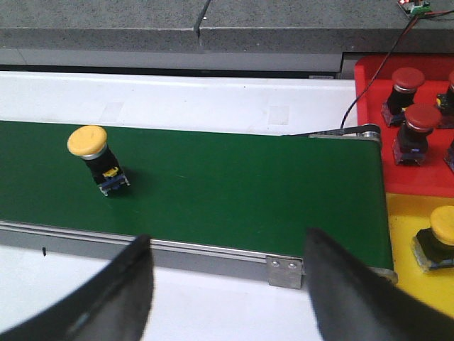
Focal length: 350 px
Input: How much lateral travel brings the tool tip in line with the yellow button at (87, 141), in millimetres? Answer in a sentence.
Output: Compared with the fingertips, the yellow button at (87, 141) sits off to the side by 134 millimetres to the left.
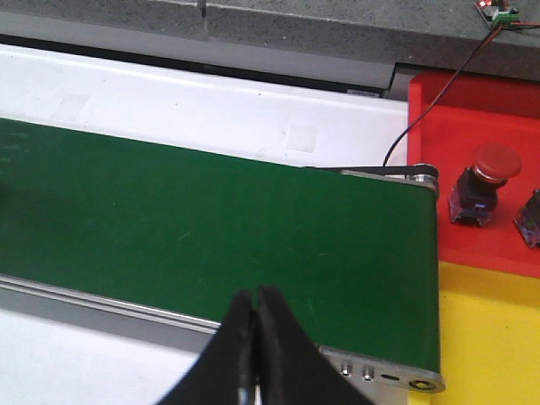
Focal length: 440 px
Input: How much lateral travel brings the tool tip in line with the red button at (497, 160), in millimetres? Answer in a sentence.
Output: Compared with the fingertips, the red button at (497, 160) sits off to the side by 199 millimetres to the right.
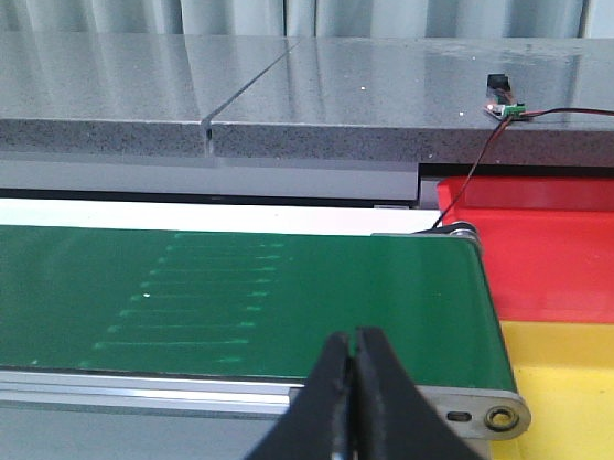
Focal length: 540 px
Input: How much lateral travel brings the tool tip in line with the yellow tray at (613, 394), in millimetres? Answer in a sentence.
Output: Compared with the fingertips, the yellow tray at (613, 394) sits off to the side by 163 millimetres to the right.
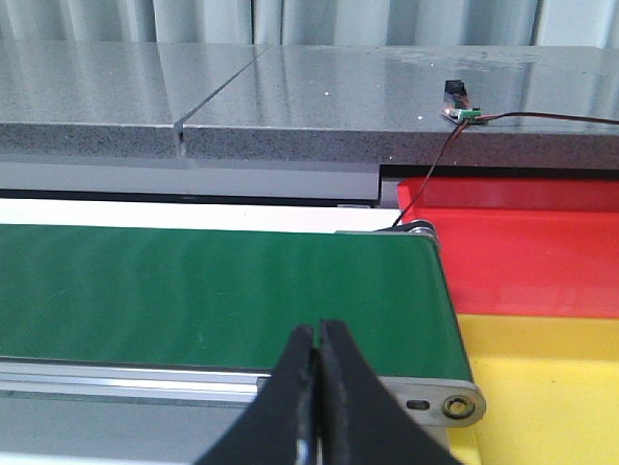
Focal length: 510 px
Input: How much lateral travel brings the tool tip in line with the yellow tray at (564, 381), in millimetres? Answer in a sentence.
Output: Compared with the fingertips, the yellow tray at (564, 381) sits off to the side by 164 millimetres to the right.
